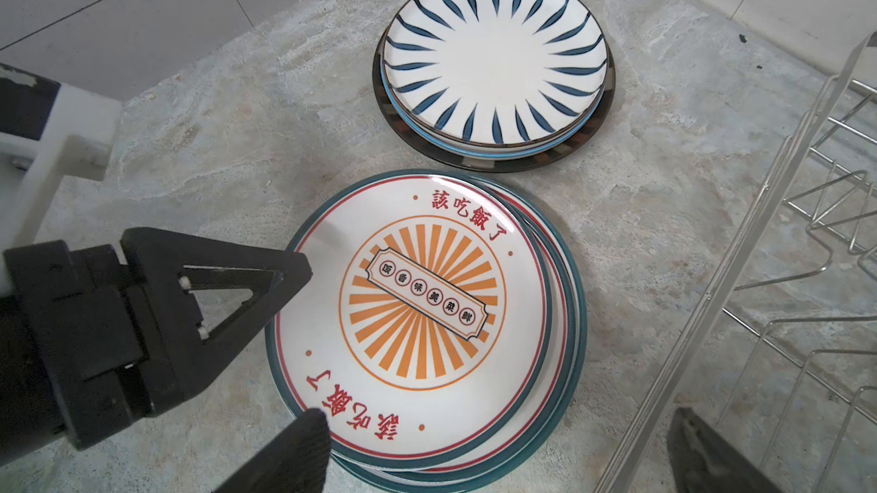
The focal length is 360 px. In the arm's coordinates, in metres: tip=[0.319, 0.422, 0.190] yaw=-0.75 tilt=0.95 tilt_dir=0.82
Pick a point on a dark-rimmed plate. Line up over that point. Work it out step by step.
Dark-rimmed plate: at (482, 165)
Going straight down, the gripper lands at: (483, 430)
Error right in the picture ≈ -0.002 m
Error up in the picture ≈ 0.176 m
Picture right, in the arm's axes = (cos(yaw), sin(yaw)) = (cos(-0.75), sin(-0.75)) = (0.732, -0.682)
Picture up, in the arm's axes = (-sin(yaw), cos(yaw)) = (0.682, 0.732)
Move = error right × picture right + error up × picture up = -0.002 × (0.732, -0.682) + 0.176 × (0.682, 0.732) = (0.119, 0.130) m
Target = tip + move = (0.319, 0.422) + (0.119, 0.130) = (0.438, 0.552) m
Distance to move = √(0.119² + 0.130²) = 0.176 m
Lined up before moving (within 0.02 m)? 0.176 ≥ 0.02, so no
